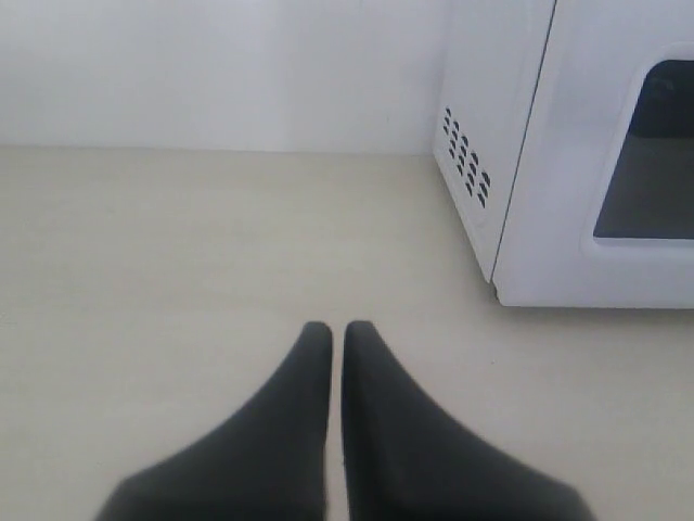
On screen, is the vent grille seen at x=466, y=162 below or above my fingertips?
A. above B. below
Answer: A. above
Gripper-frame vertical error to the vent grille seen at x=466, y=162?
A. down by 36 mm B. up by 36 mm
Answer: A. down by 36 mm
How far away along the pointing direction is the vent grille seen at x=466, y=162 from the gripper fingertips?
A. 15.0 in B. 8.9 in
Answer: A. 15.0 in
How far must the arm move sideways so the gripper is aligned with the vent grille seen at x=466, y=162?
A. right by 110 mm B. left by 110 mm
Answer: A. right by 110 mm
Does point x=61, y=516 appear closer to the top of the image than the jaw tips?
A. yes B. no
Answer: B. no
